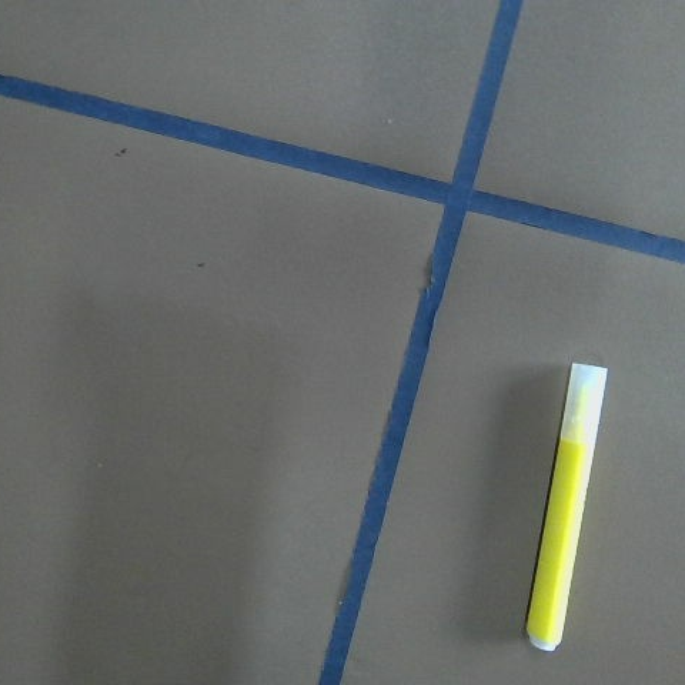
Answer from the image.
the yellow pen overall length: 0.133 m
